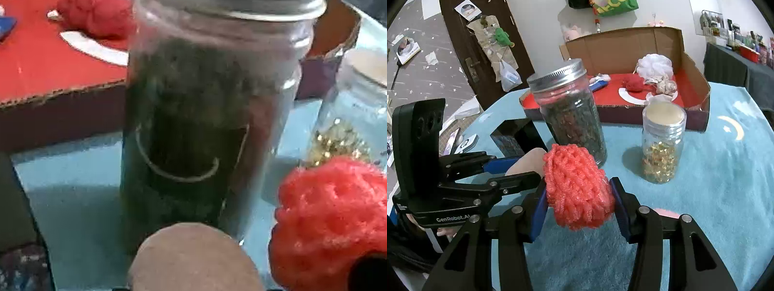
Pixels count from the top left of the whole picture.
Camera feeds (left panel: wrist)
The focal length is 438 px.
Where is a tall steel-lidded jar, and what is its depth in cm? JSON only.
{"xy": [217, 82], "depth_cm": 12.0}
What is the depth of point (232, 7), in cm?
10.4
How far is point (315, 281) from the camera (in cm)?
12.8
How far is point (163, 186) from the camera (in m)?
0.147
